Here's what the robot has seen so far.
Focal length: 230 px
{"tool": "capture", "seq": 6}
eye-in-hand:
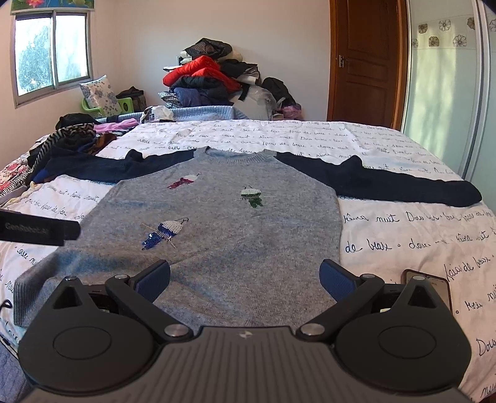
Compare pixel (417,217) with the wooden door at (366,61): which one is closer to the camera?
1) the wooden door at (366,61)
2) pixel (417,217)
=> 2)
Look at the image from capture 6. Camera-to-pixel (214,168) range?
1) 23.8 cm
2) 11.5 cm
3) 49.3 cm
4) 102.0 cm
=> 3)
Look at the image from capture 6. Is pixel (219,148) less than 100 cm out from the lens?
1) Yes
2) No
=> 1)
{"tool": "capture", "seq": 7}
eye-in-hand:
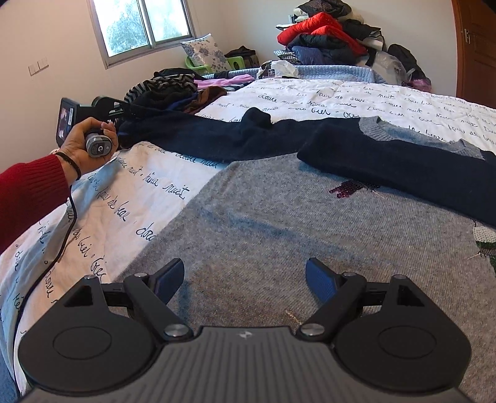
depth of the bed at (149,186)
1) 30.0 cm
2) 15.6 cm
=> 1)
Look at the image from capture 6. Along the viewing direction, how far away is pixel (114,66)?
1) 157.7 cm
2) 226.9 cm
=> 2)
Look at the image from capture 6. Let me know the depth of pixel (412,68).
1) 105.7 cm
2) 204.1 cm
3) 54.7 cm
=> 1)
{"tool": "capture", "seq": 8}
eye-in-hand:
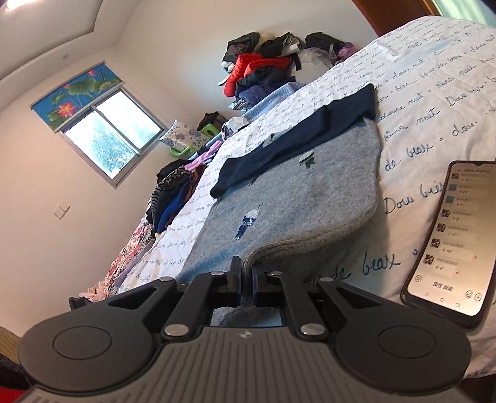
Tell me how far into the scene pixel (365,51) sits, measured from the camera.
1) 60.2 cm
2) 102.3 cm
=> 1)
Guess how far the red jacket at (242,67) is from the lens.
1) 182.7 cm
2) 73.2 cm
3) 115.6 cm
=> 1)
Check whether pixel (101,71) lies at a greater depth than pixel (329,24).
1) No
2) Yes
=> 2)
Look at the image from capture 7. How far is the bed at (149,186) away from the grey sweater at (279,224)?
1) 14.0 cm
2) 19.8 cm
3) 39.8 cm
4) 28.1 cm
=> 2)
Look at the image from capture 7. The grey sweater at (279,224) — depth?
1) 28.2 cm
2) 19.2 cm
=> 2)
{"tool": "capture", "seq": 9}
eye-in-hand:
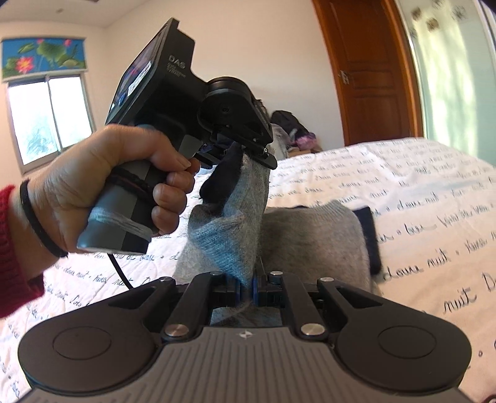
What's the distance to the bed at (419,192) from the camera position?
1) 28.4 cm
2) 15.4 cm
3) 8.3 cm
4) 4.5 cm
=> 1)
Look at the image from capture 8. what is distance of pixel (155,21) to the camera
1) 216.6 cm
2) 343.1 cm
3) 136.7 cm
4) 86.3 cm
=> 1)
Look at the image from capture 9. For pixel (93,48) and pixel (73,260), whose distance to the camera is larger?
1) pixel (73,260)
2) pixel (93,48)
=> 2)
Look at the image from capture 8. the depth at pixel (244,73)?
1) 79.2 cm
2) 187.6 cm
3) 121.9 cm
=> 2)
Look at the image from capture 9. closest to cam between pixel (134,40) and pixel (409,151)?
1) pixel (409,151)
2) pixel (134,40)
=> 1)
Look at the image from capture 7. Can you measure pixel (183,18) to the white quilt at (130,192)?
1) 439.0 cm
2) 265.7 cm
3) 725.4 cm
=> 2)
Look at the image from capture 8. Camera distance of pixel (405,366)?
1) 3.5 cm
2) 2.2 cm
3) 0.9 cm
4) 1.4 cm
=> 1)
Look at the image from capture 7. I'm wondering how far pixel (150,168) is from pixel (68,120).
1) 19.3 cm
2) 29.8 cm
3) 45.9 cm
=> 1)
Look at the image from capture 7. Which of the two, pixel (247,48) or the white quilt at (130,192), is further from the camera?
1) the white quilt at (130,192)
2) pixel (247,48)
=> 2)
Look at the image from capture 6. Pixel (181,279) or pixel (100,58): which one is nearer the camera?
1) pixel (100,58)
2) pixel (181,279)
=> 2)
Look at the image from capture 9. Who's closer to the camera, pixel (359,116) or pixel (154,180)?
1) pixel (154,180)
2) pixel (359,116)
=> 1)
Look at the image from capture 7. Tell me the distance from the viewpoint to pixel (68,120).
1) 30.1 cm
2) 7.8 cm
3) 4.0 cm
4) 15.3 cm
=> 1)
